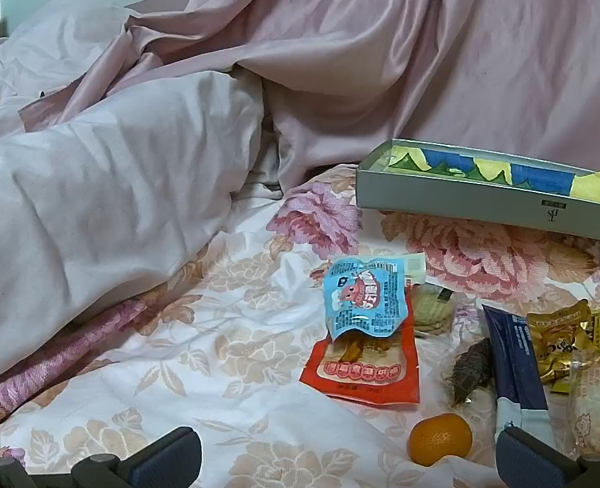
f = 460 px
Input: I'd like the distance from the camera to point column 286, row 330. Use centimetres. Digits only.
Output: 33.6
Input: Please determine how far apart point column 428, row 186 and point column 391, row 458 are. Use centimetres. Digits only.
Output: 24.9
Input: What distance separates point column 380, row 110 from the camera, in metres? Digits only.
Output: 0.637
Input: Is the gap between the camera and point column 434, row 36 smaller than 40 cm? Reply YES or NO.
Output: NO
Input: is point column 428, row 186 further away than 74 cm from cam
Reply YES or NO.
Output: NO
